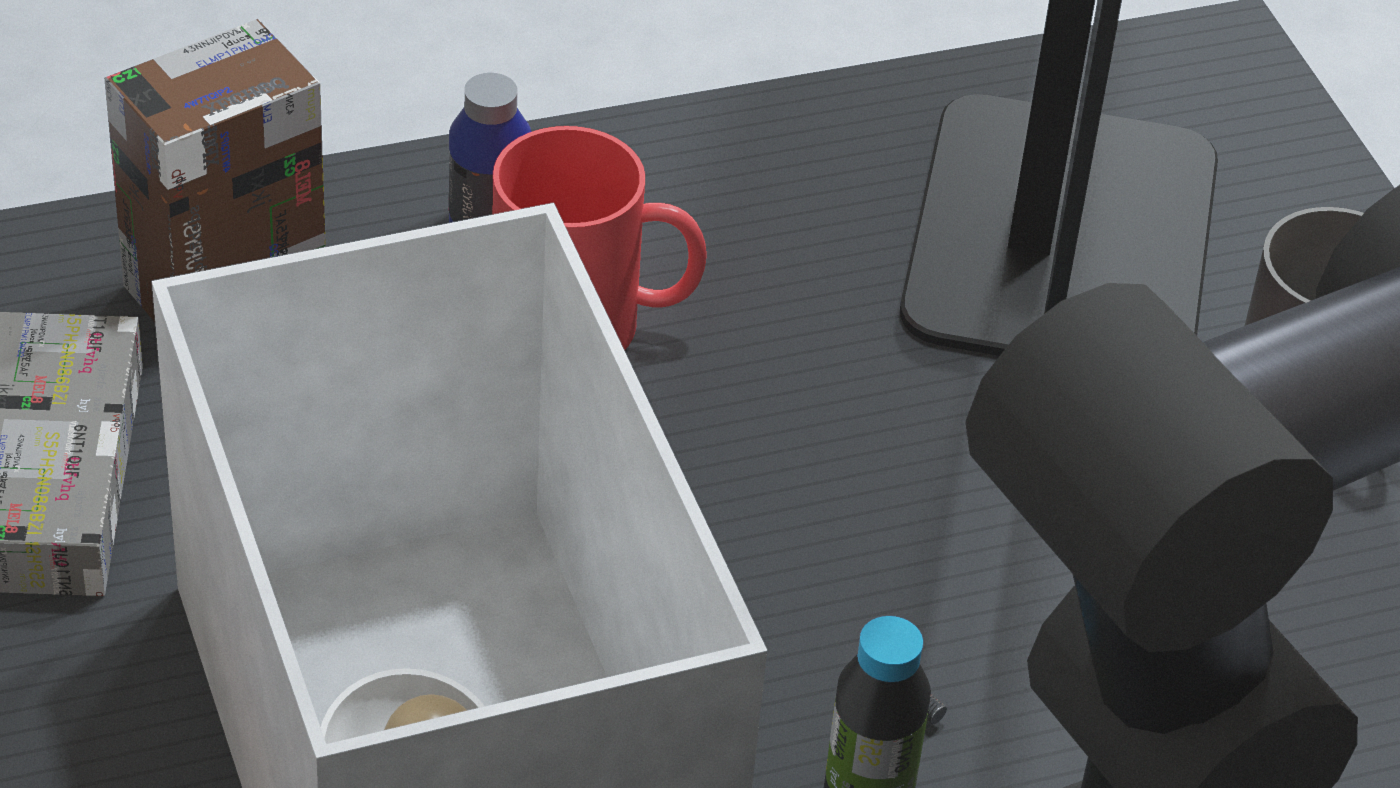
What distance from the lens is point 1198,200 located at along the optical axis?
1.959 meters

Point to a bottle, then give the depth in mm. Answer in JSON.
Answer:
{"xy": [880, 710], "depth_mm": 1565}

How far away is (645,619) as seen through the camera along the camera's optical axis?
1.582 m

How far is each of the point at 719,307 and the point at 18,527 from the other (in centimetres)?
43.0

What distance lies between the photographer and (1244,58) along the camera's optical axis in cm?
207.2

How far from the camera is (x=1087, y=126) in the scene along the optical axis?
1.495 meters

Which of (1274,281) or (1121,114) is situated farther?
(1121,114)

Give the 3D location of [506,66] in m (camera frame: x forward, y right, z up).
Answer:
(3.452, -0.204, 0.345)

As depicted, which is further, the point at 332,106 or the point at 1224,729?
the point at 332,106

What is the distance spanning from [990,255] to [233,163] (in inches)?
17.65

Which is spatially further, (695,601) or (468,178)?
(468,178)

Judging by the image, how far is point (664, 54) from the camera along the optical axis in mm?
3481

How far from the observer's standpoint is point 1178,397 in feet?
4.200

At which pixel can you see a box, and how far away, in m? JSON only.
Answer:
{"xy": [215, 158], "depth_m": 1.753}

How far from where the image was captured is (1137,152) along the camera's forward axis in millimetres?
1987

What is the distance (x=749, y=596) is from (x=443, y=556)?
0.163 meters

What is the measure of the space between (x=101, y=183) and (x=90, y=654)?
5.486 ft

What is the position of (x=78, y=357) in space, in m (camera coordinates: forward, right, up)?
(1.771, -0.335, 0.020)

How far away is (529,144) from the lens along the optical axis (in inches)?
71.50
